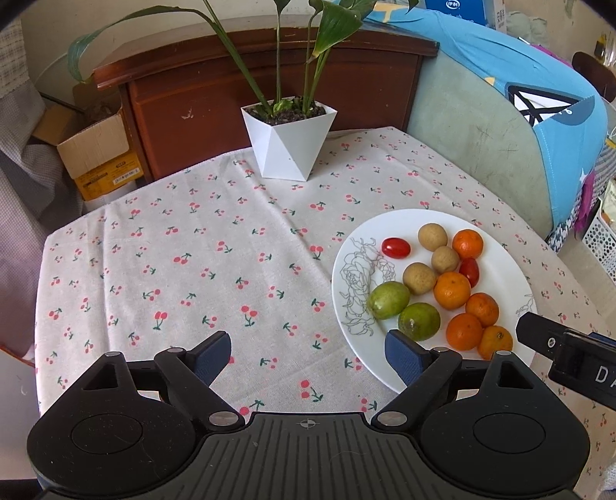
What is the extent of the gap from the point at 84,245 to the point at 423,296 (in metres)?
0.36

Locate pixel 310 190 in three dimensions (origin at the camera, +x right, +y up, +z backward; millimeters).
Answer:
(2, 89, -329)

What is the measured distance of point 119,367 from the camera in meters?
0.08

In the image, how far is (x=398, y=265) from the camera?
10.09 inches

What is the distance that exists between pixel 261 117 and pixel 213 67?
8.7 centimetres

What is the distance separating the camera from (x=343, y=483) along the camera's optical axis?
4.2 centimetres

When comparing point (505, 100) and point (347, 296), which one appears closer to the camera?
point (347, 296)

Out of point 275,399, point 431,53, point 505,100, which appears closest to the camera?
point 275,399

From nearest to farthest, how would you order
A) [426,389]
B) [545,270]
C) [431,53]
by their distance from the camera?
[426,389] → [545,270] → [431,53]

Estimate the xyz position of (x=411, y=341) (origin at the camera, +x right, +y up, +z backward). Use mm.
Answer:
(46, -34, -120)

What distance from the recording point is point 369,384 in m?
0.19

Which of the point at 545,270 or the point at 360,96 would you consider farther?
the point at 360,96

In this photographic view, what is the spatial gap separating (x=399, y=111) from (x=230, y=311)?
44.2 cm

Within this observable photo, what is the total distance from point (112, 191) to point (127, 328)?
1.127 ft

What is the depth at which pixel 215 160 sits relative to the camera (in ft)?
1.16

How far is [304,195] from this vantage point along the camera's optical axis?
1.053 feet

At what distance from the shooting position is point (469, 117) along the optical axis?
36.1 centimetres

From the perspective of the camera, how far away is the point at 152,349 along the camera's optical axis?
198 mm

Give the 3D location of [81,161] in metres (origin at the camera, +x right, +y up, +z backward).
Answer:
(-0.371, 0.170, -0.336)

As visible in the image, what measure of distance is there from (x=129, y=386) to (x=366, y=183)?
13.16 inches

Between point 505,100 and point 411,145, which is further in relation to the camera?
point 411,145

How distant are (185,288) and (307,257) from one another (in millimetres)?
114

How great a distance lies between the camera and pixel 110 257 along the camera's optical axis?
252mm
